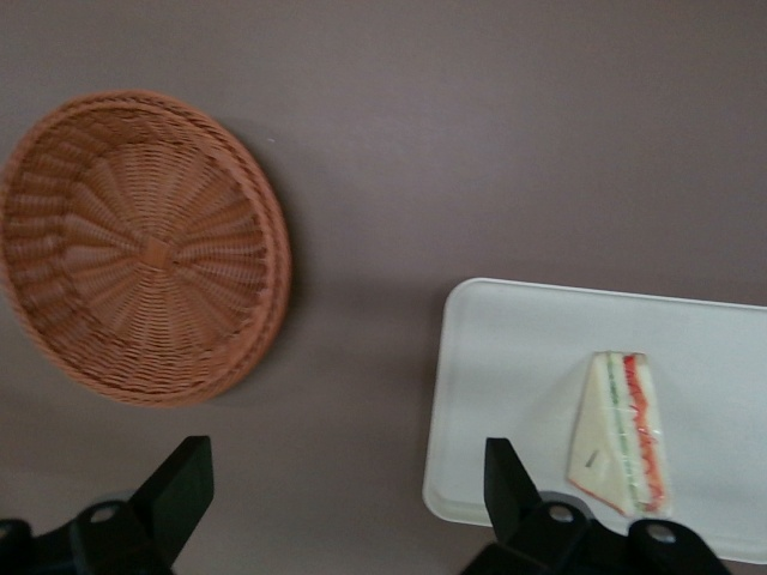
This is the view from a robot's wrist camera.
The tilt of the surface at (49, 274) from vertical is 34°.
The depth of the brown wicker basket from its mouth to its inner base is 45 millimetres.
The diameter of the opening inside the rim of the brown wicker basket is 272 millimetres.
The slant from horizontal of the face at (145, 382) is 54°.
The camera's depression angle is 78°.
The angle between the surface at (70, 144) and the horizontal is 59°.
